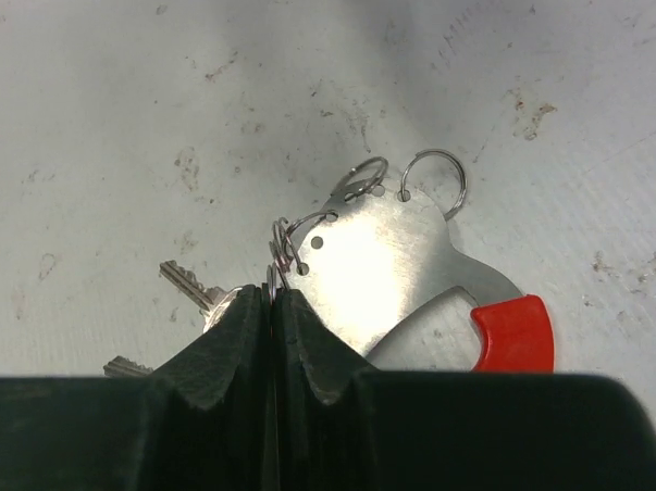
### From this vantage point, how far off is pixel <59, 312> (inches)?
8 inches

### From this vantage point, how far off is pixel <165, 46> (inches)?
9 inches

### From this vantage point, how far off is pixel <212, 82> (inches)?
8 inches

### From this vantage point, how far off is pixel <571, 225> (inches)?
6 inches

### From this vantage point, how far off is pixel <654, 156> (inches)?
6 inches

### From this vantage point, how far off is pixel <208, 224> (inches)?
7 inches

